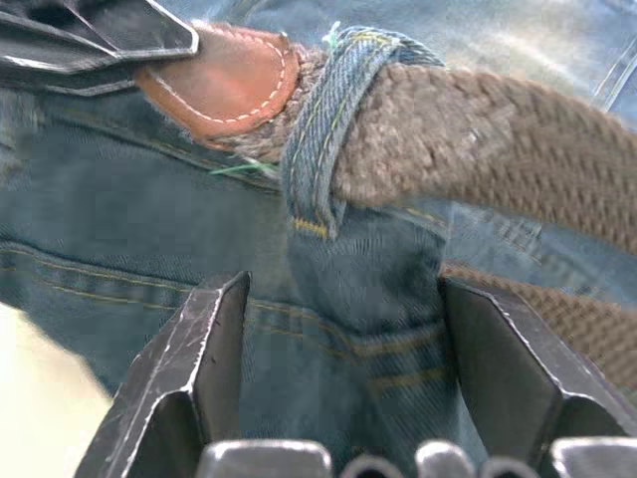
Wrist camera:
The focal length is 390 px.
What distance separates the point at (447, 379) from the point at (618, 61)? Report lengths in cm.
24.5 cm

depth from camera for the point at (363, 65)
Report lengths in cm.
8.6 cm

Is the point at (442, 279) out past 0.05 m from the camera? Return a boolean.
True

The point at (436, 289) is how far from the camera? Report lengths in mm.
101 mm

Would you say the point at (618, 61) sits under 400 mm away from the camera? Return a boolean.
True

